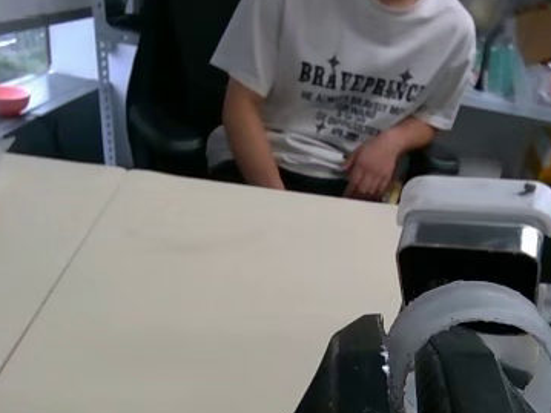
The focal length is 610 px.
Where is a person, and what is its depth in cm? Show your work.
Pixel: (358, 56)
Opposite edges: (212, 59), (473, 59)
Size in pixels = 473 − 212 = 261 px
Real size ≈ 49.1 cm
Distance from the camera = focal length × real size / size in pixels = 610 × 49.1 / 261 = 114.8 cm
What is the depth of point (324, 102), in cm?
112.3
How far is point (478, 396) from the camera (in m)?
0.073
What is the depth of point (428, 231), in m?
0.160
